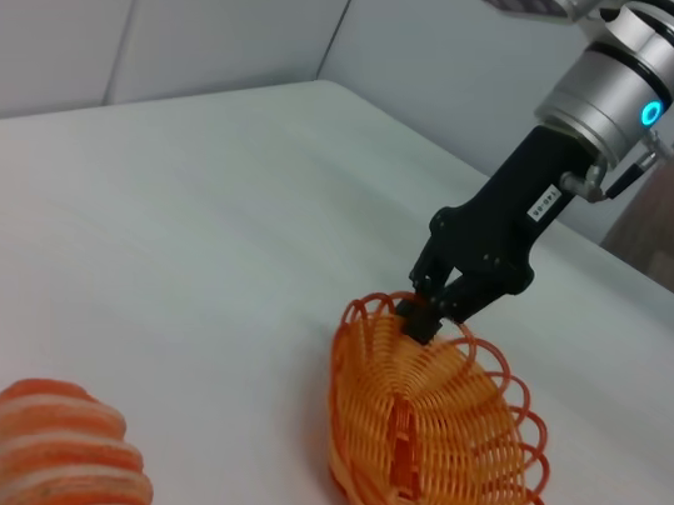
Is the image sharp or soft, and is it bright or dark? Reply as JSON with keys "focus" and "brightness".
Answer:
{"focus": "soft", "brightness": "bright"}
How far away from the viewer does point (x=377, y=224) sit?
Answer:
About 63 cm.
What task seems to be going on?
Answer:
A robot arm seems to be gripping a woven item by its rim to move or hold it.
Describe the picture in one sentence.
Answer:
A black and silver robot arm grips the rim of an orange woven basket on a white table, with an orange and white striped object at the lower left.
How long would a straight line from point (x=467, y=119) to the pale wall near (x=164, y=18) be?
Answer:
Just about 40 cm.
